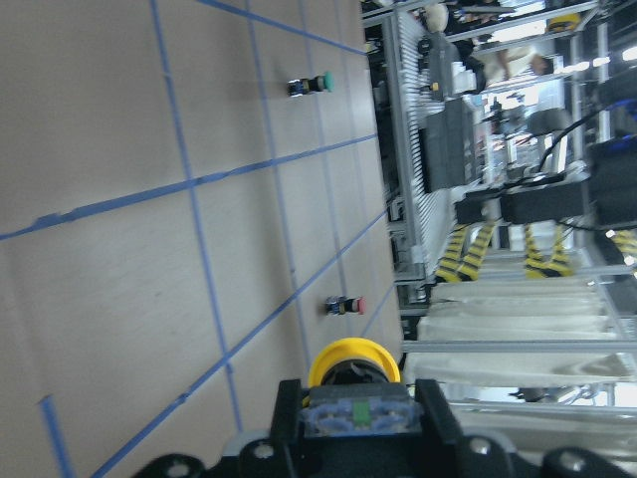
What's the spatial distance between the point at (332, 461) and the point at (567, 457)? Answer in metres.
=> 0.060 m
depth of the point at (241, 181)
Answer in metres.
=> 0.706 m
Let me know the depth of the point at (17, 356). Answer in metres.
=> 0.369 m
How far away does the point at (332, 461) sit from the point where this was shot? Answer in metres.
=> 0.129 m
Can you tell how far the point at (526, 337) is from the camera? Answer in metres.
=> 2.233 m
